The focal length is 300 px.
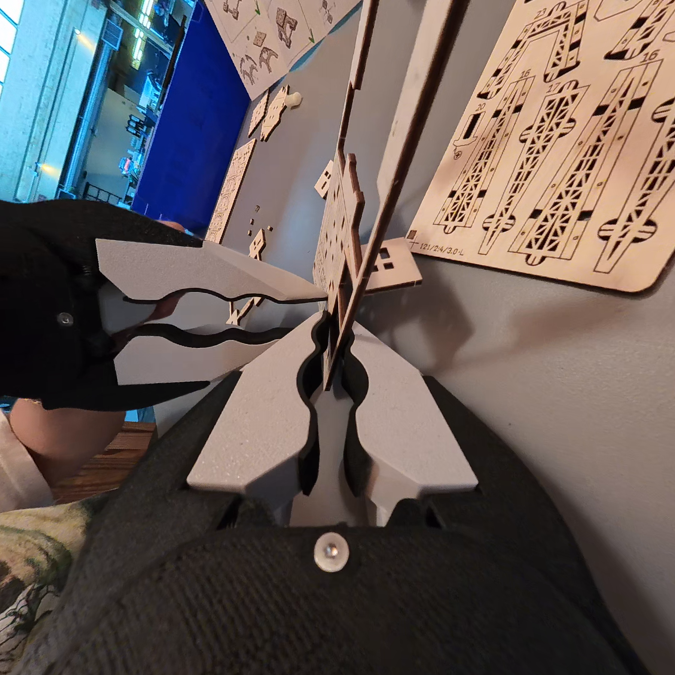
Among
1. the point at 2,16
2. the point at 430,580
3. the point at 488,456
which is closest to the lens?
the point at 430,580

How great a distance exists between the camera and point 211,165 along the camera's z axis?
474 millimetres

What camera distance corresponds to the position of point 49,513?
26.7 cm

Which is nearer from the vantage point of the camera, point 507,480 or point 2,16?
point 507,480

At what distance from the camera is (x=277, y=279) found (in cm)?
14.8

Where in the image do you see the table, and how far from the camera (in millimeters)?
[556, 365], 90 millimeters

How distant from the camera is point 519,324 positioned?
10.1 cm

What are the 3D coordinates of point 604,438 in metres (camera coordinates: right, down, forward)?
(0.069, 0.026, 0.079)

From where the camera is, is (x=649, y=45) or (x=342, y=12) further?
(x=342, y=12)

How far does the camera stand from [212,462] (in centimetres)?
6.7

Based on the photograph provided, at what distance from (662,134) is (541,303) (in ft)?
0.169

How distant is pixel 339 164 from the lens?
13.5 cm

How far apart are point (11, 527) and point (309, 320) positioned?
32.7cm

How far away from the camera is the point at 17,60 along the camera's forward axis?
4.263 meters

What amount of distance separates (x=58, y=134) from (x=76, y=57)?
115.3 cm

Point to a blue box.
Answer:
(190, 119)

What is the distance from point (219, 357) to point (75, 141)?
7.105 meters

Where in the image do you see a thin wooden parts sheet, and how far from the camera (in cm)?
[345, 232], 11.9 cm

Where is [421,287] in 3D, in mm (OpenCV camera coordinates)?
(37, -22, 135)

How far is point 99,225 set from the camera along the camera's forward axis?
120 mm
